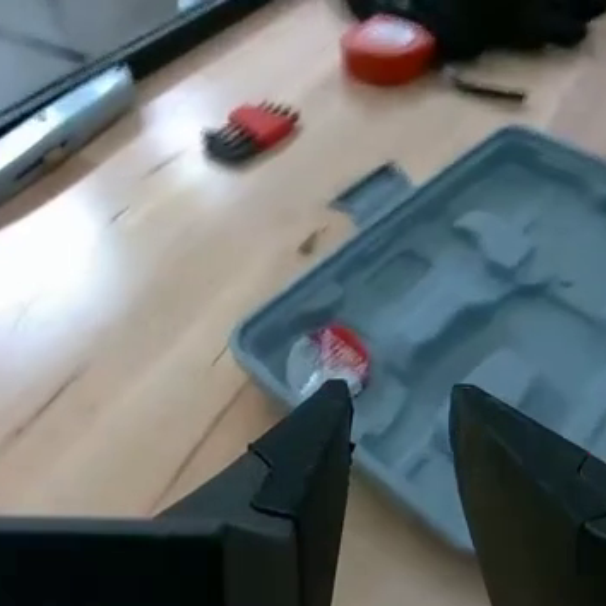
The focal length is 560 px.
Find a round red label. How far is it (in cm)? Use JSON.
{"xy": [336, 353], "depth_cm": 22.0}
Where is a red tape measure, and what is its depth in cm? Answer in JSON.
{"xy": [386, 48], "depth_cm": 37.8}
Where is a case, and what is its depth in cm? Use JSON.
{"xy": [548, 293], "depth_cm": 24.1}
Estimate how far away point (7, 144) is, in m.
0.31
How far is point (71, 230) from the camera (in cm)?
29.1
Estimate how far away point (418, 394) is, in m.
0.21
